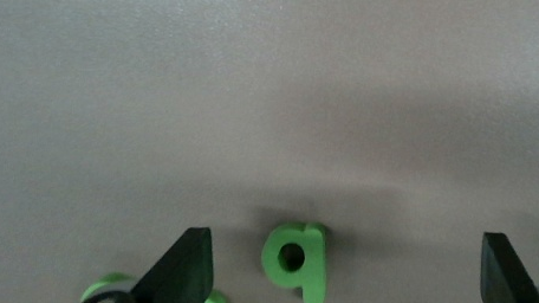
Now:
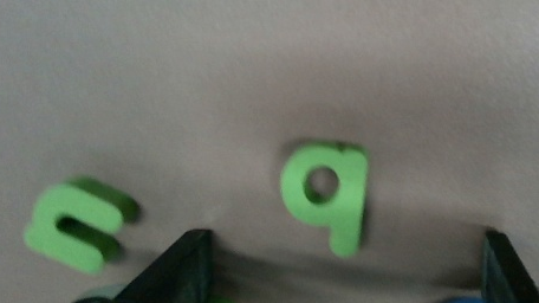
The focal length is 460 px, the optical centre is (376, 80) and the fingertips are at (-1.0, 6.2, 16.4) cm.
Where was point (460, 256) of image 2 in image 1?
[405, 298]
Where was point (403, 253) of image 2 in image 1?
[360, 302]
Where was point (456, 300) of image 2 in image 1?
out of view
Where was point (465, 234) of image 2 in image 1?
[408, 284]
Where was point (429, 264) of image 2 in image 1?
out of view
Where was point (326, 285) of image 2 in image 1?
out of view
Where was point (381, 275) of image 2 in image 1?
out of view
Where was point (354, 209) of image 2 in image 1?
[318, 271]
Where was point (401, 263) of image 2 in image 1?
out of view
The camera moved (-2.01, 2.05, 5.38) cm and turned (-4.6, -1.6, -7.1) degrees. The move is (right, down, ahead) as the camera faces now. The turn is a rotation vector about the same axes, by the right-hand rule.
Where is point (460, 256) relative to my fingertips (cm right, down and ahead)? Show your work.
Match in image 1: (405, 298)
Lens distortion: small
Without the rotation = (405, 298) rotated by (4.6, 1.6, 7.1) degrees = (393, 257)
Parallax in x = 393 − 460 = -67 px
Pixels from centre = 393 − 376 = 17 px
Depth = (focal length × move right − pixels from centre × move ahead) / parallax = (460 × (-2.01) − 17 × 5.38) / (-67) = (-924.6 − 91.46) / (-67) = -1016.06 / (-67) = 15.2 cm
Right of the camera = (x − centre x) × depth / focal length = (460 − 376) × 15.2 / 460 = 2.8 cm
Down from the camera = (y − centre y) × depth / focal length = (256 − 80) × 15.2 / 460 = 5.8 cm
From the fingertips = (right, down, depth) − fingertips = (2.8, 5.8, 15.2) − (-1.0, 6.2, 16.4) = (3.8, -0.4, -1.2) cm
Would the fingertips close on that exact spot? maybe
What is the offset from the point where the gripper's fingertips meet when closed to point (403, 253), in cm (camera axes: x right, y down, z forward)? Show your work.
Match in image 1: (360, 302)
Lens distortion: small
Without the rotation = (360, 302) rotated by (4.6, 1.6, 7.1) degrees = (349, 255)
Parallax in x = 349 − 403 = -54 px
Pixels from centre = 349 − 376 = -27 px
Depth = (focal length × move right − pixels from centre × move ahead) / parallax = (460 × (-2.01) − (-27) × 5.38) / (-54) = (-924.6 − (-145.26)) / (-54) = -779.34 / (-54) = 14.4 cm
Right of the camera = (x − centre x) × depth / focal length = (403 − 376) × 14.4 / 460 = 0.8 cm
Down from the camera = (y − centre y) × depth / focal length = (253 − 80) × 14.4 / 460 = 5.4 cm
From the fingertips = (right, down, depth) − fingertips = (0.8, 5.4, 14.4) − (-1.0, 6.2, 16.4) = (1.8, -0.8, -2.0) cm
Would the fingertips close on that exact spot? yes
